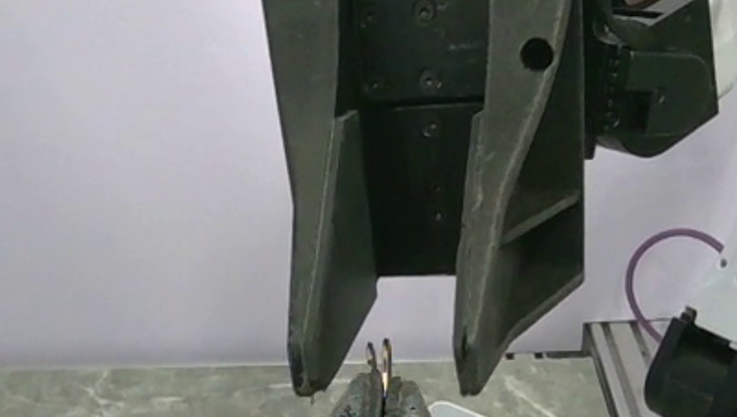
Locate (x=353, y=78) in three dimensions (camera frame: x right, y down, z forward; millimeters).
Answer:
(-3, -33, 211)

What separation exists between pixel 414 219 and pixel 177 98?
1.880ft

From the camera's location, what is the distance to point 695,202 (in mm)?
751

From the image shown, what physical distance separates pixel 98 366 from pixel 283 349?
7.36 inches

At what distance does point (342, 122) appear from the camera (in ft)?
0.626

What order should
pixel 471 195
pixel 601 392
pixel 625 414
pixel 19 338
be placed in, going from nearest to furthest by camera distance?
pixel 471 195 < pixel 625 414 < pixel 601 392 < pixel 19 338

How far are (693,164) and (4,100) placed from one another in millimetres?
650

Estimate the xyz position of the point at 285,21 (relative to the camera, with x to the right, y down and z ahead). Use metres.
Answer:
(-0.020, -0.046, 0.205)

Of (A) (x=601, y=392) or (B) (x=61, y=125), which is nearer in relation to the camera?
(A) (x=601, y=392)

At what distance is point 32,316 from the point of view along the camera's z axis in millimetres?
860

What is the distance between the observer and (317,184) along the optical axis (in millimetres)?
183

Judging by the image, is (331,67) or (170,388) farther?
(170,388)

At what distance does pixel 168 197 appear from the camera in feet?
2.616

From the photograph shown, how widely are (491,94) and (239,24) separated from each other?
23.01 inches

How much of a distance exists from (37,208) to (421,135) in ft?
2.240

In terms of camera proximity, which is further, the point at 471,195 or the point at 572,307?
the point at 572,307

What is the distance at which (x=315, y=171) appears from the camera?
18.5 centimetres

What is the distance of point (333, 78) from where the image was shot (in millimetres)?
197

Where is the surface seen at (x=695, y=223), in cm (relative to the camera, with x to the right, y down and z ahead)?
(32.0, 1.4, 75.8)

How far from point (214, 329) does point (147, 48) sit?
28.9cm

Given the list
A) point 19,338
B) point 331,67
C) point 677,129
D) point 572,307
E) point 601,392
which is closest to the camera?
point 331,67

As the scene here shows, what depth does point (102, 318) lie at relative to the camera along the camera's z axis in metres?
0.852

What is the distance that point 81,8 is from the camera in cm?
74.3
